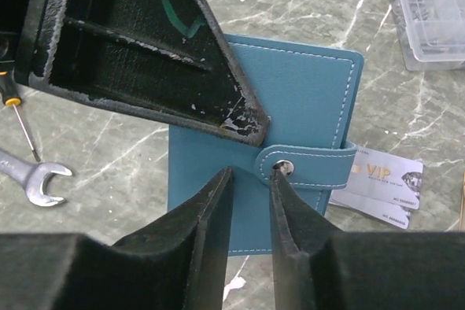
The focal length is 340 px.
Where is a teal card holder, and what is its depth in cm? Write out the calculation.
Location: (293, 96)
Edge pixels: (248, 255), (276, 41)
Span in pixels = √((276 - 248)² + (255 - 41)²) = 216 px
Physical span ≈ 9.6 cm
Distance from the camera = focal length × physical span / span in pixels = 340 × 9.6 / 216 = 15.1 cm
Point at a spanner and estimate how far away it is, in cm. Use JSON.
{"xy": [2, 162], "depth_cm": 36.7}
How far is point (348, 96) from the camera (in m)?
0.145
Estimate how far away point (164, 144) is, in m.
0.390
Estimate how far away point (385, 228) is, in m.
0.373
